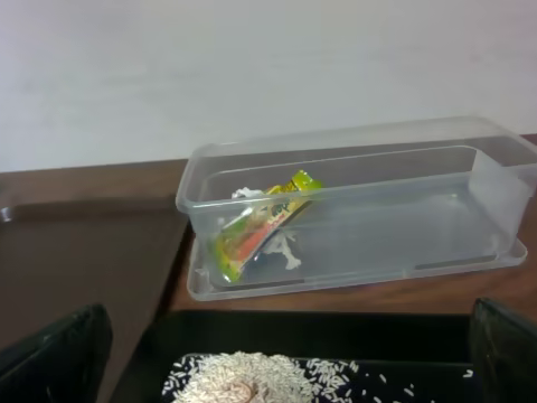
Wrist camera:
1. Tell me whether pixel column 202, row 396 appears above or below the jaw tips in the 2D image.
In the 2D image, pixel column 202, row 396 is below the jaw tips.
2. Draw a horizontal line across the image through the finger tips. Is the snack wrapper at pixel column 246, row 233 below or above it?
In the image, the snack wrapper at pixel column 246, row 233 is above the finger tips.
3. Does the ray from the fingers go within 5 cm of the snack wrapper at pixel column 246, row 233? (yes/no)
No.
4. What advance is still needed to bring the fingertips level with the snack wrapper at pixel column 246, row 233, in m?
Looking down the gripper's axis, the fingertips are behind the snack wrapper at pixel column 246, row 233 by 0.22 m.
